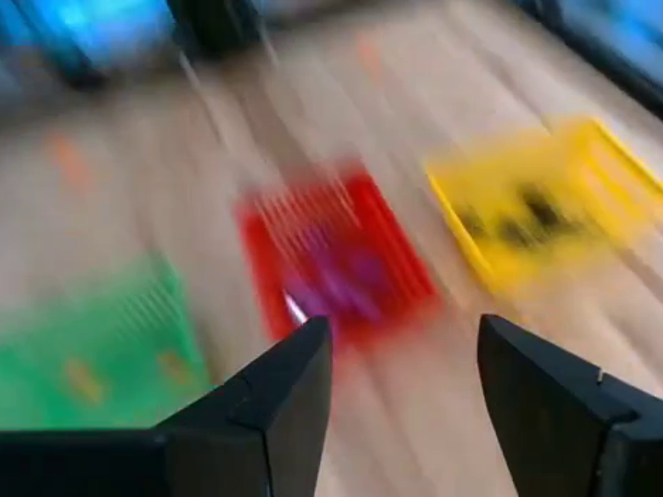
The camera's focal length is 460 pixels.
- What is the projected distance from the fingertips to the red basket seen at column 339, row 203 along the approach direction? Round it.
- Around 29 cm to go.
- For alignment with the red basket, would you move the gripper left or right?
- Going by the photo, left.
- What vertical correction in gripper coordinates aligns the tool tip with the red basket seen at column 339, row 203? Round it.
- It's 4 cm down in the gripper's frame.
